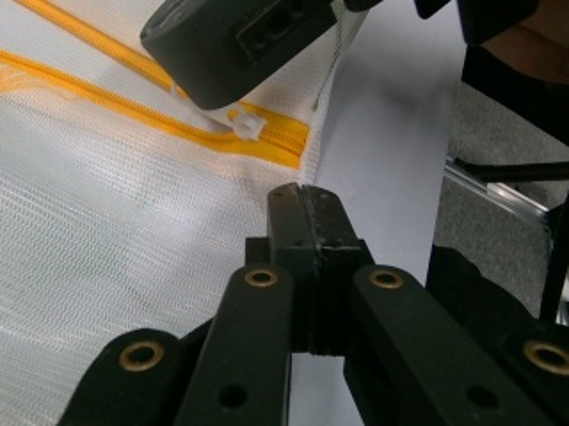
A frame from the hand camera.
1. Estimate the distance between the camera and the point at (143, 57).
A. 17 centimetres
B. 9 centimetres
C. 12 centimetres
C
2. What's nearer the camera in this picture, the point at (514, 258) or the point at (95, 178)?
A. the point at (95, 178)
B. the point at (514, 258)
A
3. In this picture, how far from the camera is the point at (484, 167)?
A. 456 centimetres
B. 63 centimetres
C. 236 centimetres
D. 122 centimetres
D
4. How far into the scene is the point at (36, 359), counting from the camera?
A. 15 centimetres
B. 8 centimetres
B
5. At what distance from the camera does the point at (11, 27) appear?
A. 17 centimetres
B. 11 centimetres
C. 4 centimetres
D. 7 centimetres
B
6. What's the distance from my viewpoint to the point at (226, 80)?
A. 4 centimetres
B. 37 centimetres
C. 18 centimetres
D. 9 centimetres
D
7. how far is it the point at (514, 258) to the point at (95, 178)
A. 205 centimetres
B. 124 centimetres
B
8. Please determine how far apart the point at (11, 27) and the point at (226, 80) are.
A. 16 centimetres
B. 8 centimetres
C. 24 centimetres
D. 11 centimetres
B
